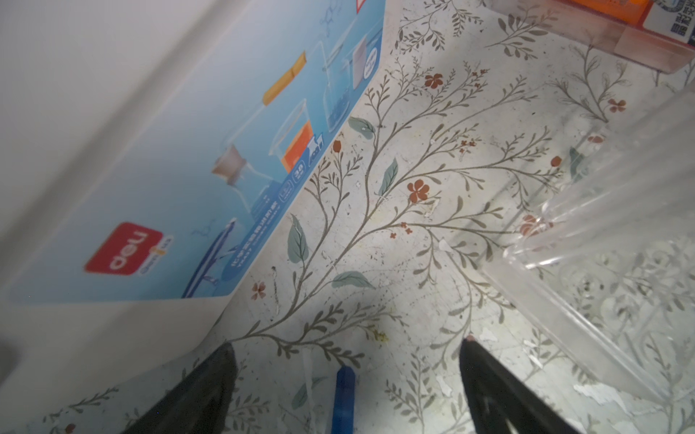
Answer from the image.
which one closer to camera, pixel <319, 271> or the blue tweezers at <344, 398>?
The blue tweezers at <344, 398>.

delta depth pixel <383, 61> vs pixel <213, 150> (cm)?
12.2 centimeters.

If I'm looking through this camera, how far away is pixel <80, 263> (cm)?
6.2 centimeters.

I need the actual distance from the blue tweezers at <344, 398> to pixel <213, 150>, not the on-screen one. (Unit: cm)
13.3 centimeters.

How far is it from pixel <475, 418> over to pixel <438, 26> (cm)?
25.4 centimeters.

Based on this photo, what's the distance between pixel <80, 263> and pixel <631, 170> (cm)?
27.0 centimeters.

